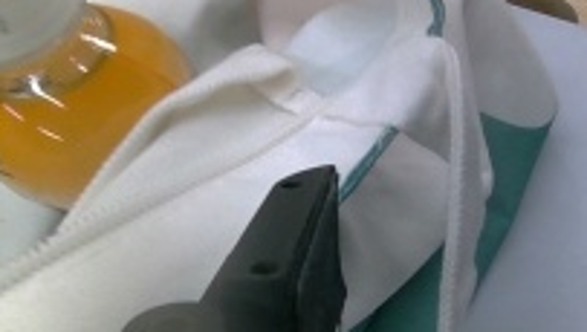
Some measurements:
(1) What's the camera depth reading for the point at <13, 88>? Measure in centimeters.
Solution: ~16.8 cm.
(2) What's the camera depth reading for the point at <542, 1>? Measure in centimeters.
Solution: ~35.8 cm.
(3) What's the camera depth reading for the point at <284, 212>? Measure in centimeters.
Solution: ~9.1 cm.
(4) What's the camera depth reading for the point at <82, 50>? Measure in centimeters.
Solution: ~17.0 cm.
(5) What's the camera depth reading for the point at <501, 38>? Measure in centimeters.
Solution: ~24.2 cm.
(6) What's the camera depth reading for the point at <62, 1>? Measure in centimeters.
Solution: ~16.3 cm.
(7) please estimate depth for the point at <73, 21>
Measure in centimeters.
Solution: ~16.7 cm.
